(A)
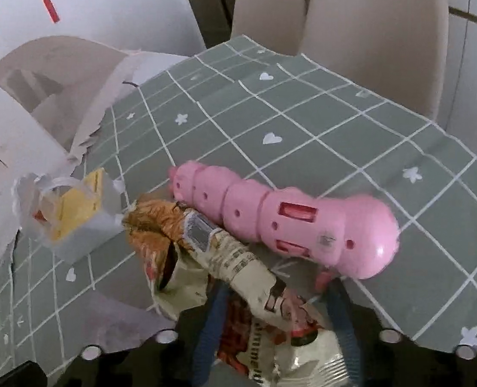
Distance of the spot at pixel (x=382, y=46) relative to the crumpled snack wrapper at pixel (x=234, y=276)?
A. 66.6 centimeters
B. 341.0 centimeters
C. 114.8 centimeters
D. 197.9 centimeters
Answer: A
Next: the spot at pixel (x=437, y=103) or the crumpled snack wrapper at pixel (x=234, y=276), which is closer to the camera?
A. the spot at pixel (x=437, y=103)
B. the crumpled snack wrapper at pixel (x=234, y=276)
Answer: B
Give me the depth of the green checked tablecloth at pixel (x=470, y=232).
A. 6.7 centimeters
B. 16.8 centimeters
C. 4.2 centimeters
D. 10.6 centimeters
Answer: D
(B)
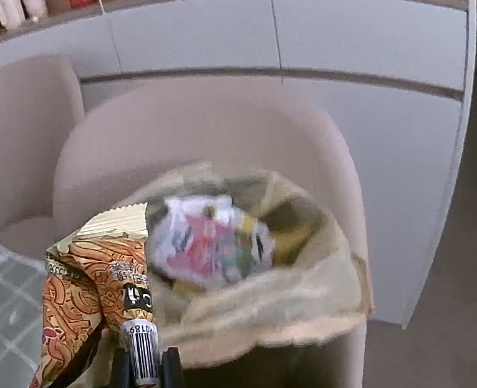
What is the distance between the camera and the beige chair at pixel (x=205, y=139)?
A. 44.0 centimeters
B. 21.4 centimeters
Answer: A
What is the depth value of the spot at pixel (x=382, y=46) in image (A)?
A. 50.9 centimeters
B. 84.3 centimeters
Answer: A
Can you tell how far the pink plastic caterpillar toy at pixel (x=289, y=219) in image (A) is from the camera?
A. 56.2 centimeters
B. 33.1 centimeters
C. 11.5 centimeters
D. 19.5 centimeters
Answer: C
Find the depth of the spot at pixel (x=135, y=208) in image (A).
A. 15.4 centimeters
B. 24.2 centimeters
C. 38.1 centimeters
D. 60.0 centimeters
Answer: A
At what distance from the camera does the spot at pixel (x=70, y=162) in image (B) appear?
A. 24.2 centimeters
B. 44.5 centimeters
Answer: B
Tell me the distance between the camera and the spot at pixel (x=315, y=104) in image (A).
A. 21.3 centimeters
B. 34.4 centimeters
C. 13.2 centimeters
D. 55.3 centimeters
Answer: A
